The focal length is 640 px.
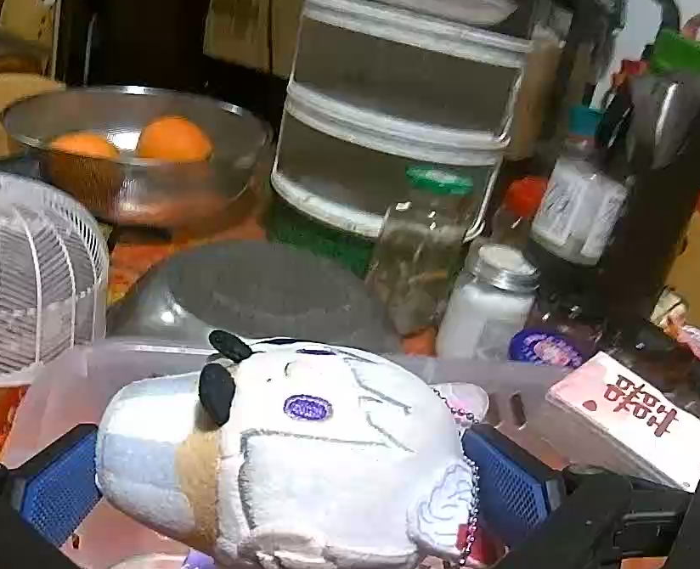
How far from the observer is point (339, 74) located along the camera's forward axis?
57.9cm

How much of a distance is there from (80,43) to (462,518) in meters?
1.20

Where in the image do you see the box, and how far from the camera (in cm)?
(640, 418), 18.9 cm

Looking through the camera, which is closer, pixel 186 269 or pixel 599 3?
pixel 186 269

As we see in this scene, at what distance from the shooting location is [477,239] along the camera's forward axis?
53.4 cm

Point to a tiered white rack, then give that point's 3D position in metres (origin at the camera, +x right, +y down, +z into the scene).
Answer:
(420,27), at (0.065, -0.224, 0.522)

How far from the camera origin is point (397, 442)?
122mm

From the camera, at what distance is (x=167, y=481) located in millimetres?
119

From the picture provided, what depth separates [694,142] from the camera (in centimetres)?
48.0

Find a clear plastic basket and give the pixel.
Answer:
(80,375)

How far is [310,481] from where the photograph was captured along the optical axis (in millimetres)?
112

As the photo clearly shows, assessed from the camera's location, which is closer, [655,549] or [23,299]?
[655,549]

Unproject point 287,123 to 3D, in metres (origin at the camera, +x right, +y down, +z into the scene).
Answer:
(-0.063, -0.166, 0.638)

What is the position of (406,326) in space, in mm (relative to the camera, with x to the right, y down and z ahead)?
(51, 37, 563)

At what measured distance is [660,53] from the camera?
104.3 cm

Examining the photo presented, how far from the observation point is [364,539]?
10.9cm

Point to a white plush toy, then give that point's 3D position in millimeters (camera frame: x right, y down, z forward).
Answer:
(284,452), at (-12, 31, 114)

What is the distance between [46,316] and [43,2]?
0.91 metres

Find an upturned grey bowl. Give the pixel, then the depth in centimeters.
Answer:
(258,290), 44.2 centimeters

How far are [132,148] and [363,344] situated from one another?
1.455 feet

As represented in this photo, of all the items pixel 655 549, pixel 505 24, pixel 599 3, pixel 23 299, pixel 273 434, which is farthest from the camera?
pixel 599 3

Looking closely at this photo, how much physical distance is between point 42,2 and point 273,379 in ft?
3.74
